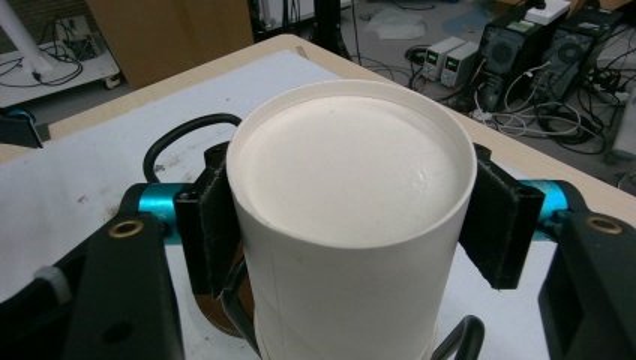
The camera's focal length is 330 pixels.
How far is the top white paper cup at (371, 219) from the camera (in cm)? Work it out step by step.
Actual size ≈ 5.4 cm
Endpoints: (239, 219), (462, 219)
Size in the image = 462 - 239 = 223 px
Depth = focal length × actual size / size in the image = 330 × 5.4 / 223 = 8.0 cm
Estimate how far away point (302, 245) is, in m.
0.069
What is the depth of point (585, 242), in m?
0.064
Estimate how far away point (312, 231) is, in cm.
7.4
